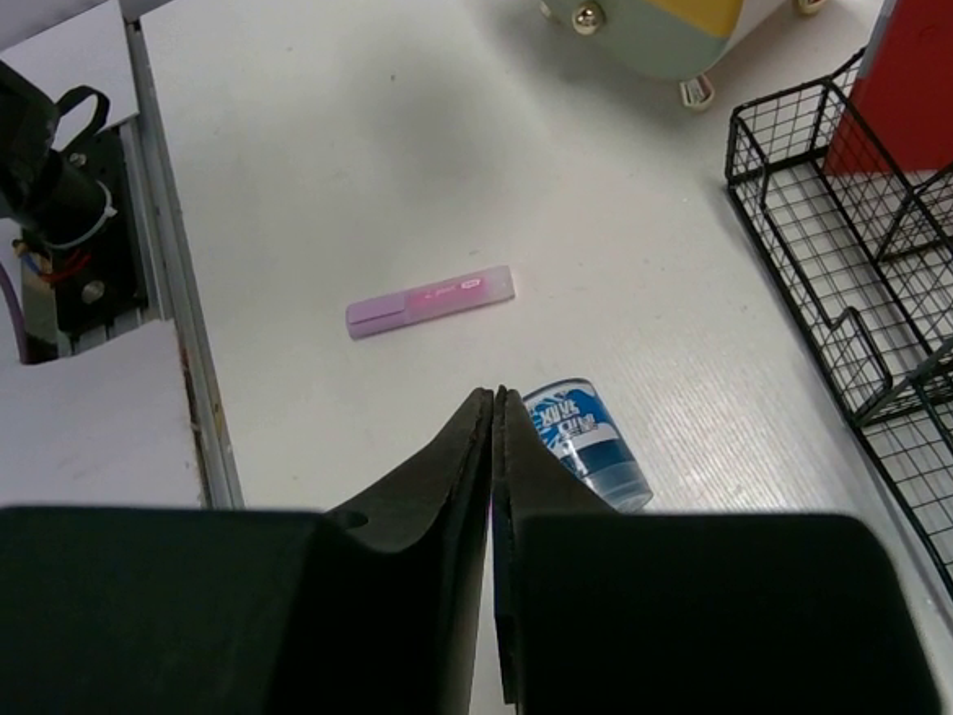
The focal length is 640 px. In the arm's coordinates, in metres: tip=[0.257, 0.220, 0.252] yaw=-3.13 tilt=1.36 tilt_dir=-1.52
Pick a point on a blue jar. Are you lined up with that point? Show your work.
Blue jar: at (577, 429)
Going straight down, the gripper lands at: (582, 553)
Gap right in the picture ~ 0.004 m
Gap up in the picture ~ 0.052 m
Picture right, in the arm's axes = (cos(yaw), sin(yaw)) = (cos(-3.13), sin(-3.13)) = (-1.000, -0.012)
Picture up, in the arm's axes = (-sin(yaw), cos(yaw)) = (0.012, -1.000)
Move = gap right * picture right + gap up * picture up = 0.004 * (-1.000, -0.012) + 0.052 * (0.012, -1.000) = (-0.003, -0.052) m
New position = tip + move = (0.257, 0.220) + (-0.003, -0.052) = (0.254, 0.168) m
Distance to move = sqrt((-0.003)**2 + (-0.052)**2) = 0.052 m
Lined up (within 0.02 m)? 0.052 >= 0.02, so no
